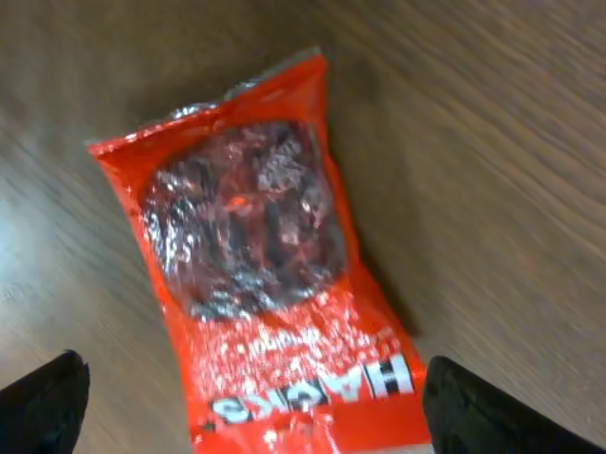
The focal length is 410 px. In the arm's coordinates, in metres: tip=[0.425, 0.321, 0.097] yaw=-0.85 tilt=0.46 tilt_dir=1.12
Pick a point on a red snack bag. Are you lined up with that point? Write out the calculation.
Red snack bag: pixel (303, 371)
Where the gripper would land: (289, 309)
Offset right in the picture ≈ 0.006 m
Offset up in the picture ≈ -0.028 m
Picture right, in the arm's axes = (cos(yaw), sin(yaw)) = (cos(-0.85), sin(-0.85)) = (0.660, -0.751)
Picture up, in the arm's axes = (-sin(yaw), cos(yaw)) = (0.751, 0.660)
Move = offset right * picture right + offset up * picture up = 0.006 * (0.660, -0.751) + (-0.028) * (0.751, 0.660) = (-0.017, -0.023) m
Goal = tip + move = (0.425, 0.321) + (-0.017, -0.023) = (0.408, 0.298) m
Length of the move = sqrt((-0.017)^2 + (-0.023)^2) = 0.029 m
Lined up (within 0.02 m)? 0.029 >= 0.02, so no
